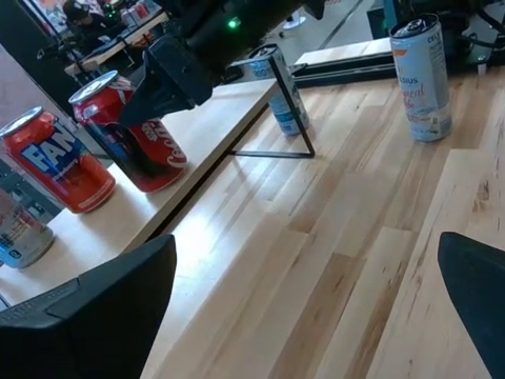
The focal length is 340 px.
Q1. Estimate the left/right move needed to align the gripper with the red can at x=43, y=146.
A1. 25.7 centimeters to the left.

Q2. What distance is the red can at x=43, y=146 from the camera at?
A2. About 35.8 centimeters.

